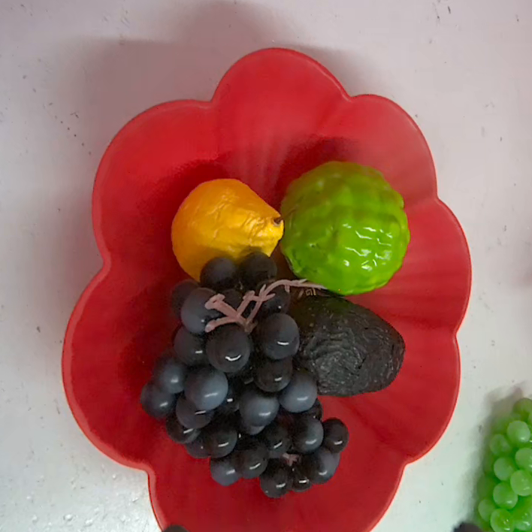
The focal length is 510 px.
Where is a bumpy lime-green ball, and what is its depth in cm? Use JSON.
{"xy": [343, 213], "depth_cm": 27.0}
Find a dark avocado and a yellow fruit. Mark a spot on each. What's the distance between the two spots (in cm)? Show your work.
Dark avocado: at (353, 347), depth: about 28.1 cm
Yellow fruit: at (223, 222), depth: about 24.3 cm
Offset across the image: about 9.0 cm
Depth offset = 28.1 - 24.3 = 3.8 cm
Straight-line distance = sqrt(offset across the image^2 + depth offset^2) = sqrt(9.0^2 + 3.8^2) = 9.8 cm
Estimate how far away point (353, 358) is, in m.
0.281
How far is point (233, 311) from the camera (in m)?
0.209
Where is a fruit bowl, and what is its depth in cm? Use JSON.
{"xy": [279, 122], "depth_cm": 28.9}
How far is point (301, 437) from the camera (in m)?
0.268
